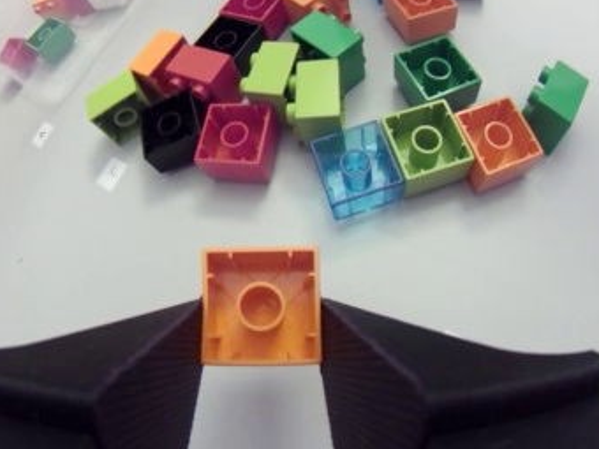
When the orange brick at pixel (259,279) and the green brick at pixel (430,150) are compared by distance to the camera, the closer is the orange brick.
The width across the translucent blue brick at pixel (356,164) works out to 3.3 cm.
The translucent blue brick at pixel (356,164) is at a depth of 17.3 cm.
